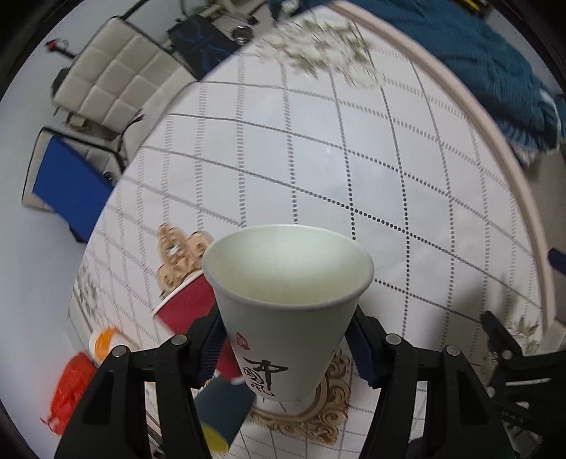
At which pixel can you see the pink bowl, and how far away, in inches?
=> I can't find the pink bowl in this picture.
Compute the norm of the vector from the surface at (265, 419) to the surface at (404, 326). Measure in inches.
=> About 9.5 inches, straight-line.
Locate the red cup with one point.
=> (184, 311)
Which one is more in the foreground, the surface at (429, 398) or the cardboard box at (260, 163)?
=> I'd need a view that shows the cardboard box, and this one doesn't.
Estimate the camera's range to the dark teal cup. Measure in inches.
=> It's about 6.7 inches away.
